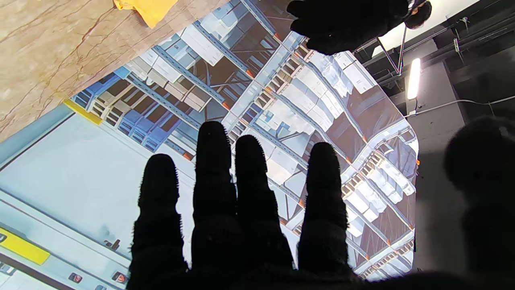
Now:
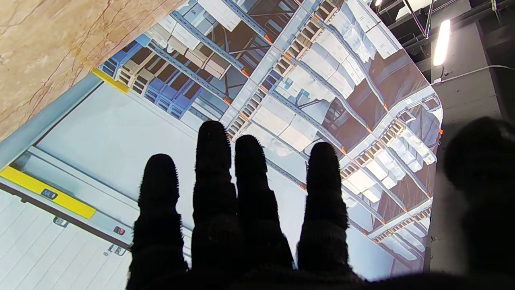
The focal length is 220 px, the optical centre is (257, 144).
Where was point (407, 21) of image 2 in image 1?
[382, 59]
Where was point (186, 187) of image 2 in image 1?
hidden
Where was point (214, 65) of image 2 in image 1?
[194, 98]
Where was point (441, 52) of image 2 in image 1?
[414, 87]
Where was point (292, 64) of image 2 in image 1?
[273, 98]
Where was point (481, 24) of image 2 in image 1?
[447, 63]
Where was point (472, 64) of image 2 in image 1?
[442, 98]
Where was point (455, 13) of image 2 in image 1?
[423, 52]
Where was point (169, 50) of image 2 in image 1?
[148, 83]
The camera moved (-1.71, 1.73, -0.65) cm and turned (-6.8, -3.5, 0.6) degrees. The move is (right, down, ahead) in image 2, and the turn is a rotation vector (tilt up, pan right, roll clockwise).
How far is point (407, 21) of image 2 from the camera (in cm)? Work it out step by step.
Match in image 1: (382, 59)
Lens distortion: small
Corrected for the turn = (382, 59) rotated by (6.8, 3.5, -0.6) degrees = (407, 22)
Parallax in y = 22 - 21 = 1 px, too small to triangulate
Estimated depth ≈ 360.7 cm
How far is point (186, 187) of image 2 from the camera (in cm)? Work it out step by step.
Match in image 1: hidden, so can't triangulate
Estimated depth ≈ 44.2 cm
